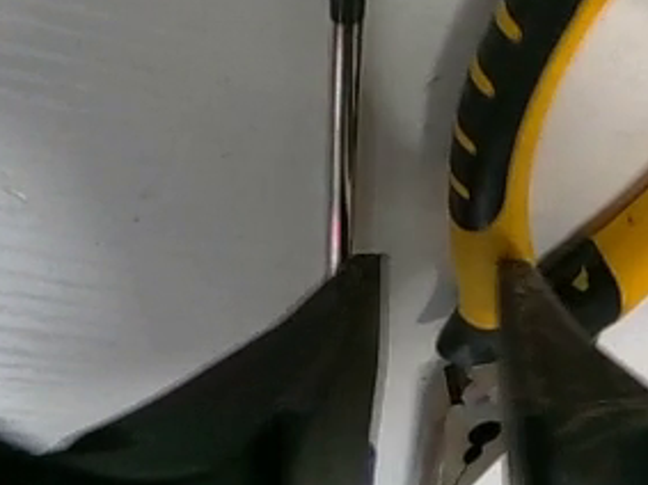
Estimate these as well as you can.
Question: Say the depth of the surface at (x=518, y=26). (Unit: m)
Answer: 0.120

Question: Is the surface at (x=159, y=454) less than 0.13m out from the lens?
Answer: Yes.

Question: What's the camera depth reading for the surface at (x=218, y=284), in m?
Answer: 0.163

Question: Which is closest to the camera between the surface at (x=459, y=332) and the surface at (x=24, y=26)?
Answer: surface at (x=24, y=26)

